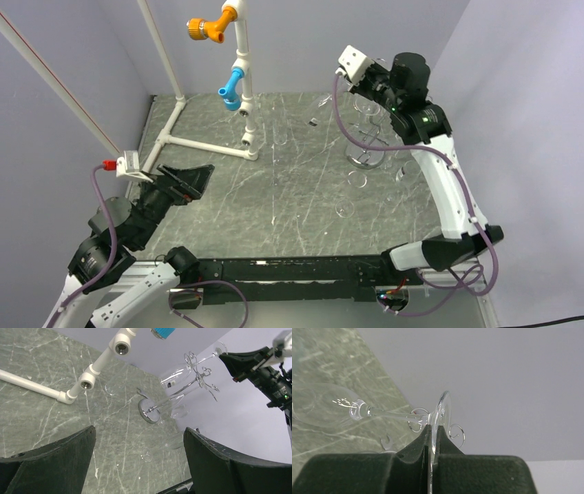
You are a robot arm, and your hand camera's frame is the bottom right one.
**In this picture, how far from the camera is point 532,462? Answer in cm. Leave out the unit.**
53.7

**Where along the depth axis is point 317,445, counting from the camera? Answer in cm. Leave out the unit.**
41.1

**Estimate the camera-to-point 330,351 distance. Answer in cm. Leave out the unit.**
49.5

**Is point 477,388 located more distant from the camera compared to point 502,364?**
yes

